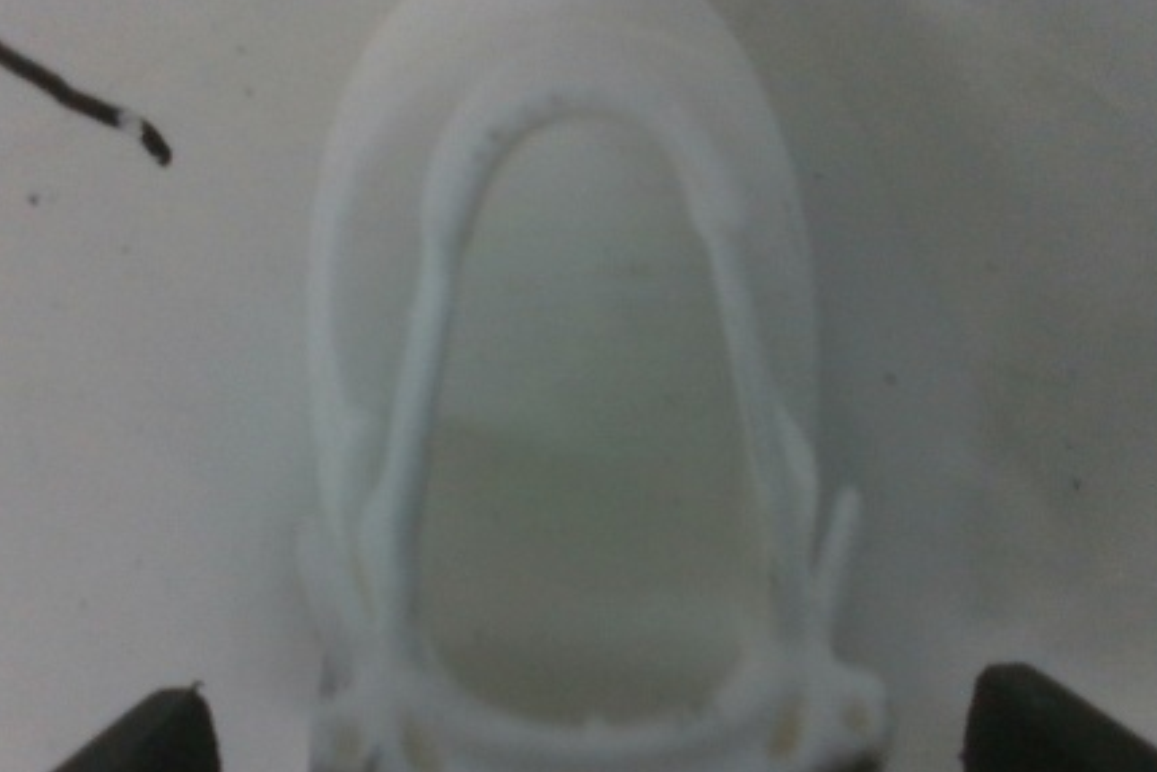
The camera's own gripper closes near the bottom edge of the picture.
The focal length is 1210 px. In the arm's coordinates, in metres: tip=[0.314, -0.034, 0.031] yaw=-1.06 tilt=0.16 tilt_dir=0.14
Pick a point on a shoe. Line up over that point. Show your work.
Shoe: at (579, 485)
Spot straight below the gripper: (603, 756)
Error right in the image ≈ 0.000 m
Error up in the image ≈ 0.023 m
Image right, in the arm's axes = (cos(yaw), sin(yaw)) = (cos(-1.06), sin(-1.06)) = (0.489, -0.872)
Image up, in the arm's axes = (-sin(yaw), cos(yaw)) = (0.872, 0.489)
Move = error right × image right + error up × image up = 0.000 × (0.489, -0.872) + 0.023 × (0.872, 0.489) = (0.020, 0.011) m
Goal = tip + move = (0.314, -0.034) + (0.020, 0.011) = (0.334, -0.023) m
Distance to move = √(0.020² + 0.011²) = 0.023 m
Already lined up (within 0.02 m)? 0.023 ≥ 0.02, so no
